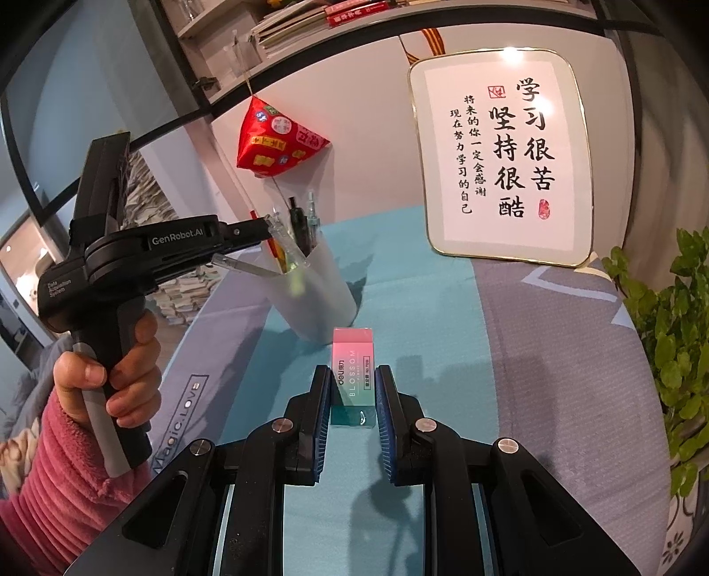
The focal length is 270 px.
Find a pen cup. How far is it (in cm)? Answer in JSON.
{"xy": [313, 298], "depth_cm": 23.5}
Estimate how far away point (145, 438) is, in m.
0.123
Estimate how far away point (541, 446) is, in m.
0.132
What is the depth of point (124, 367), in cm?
11.7
